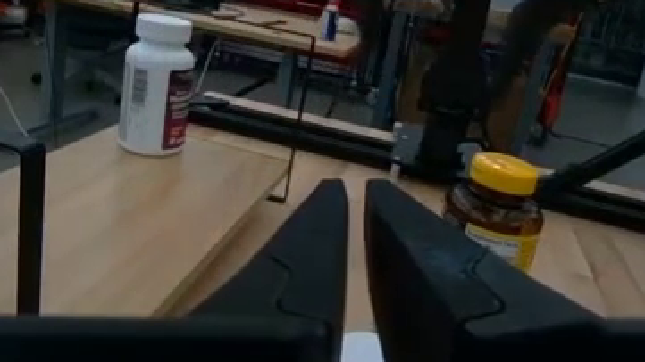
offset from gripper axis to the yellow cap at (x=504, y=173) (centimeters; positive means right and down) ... +12.5, +12.5
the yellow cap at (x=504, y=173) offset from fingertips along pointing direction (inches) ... 10.7
